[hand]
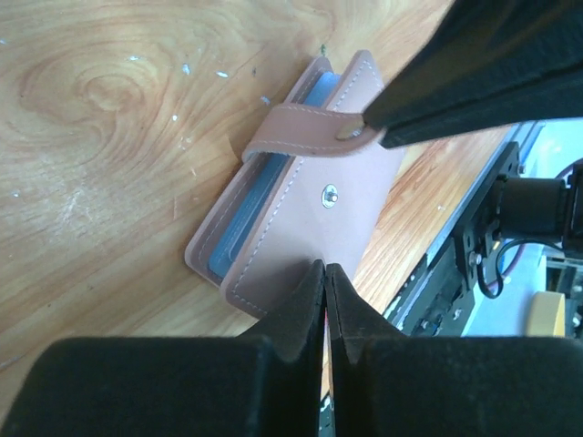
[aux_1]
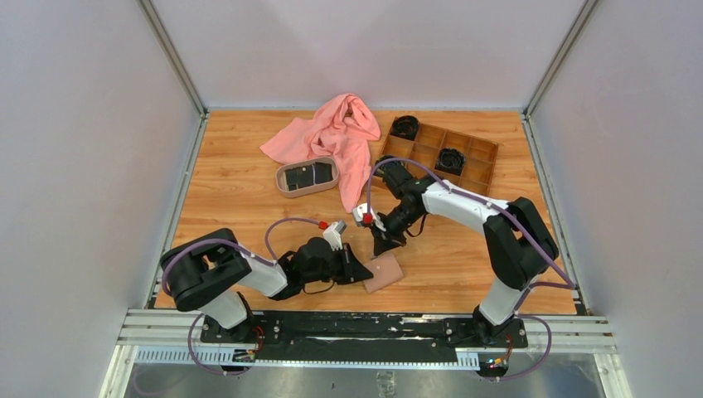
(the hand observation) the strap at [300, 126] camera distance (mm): 129
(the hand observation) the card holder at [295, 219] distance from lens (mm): 135
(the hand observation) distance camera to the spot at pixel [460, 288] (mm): 332
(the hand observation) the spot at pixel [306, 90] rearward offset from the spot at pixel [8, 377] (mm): 64
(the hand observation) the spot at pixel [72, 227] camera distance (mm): 109
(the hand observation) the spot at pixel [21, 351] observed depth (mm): 103
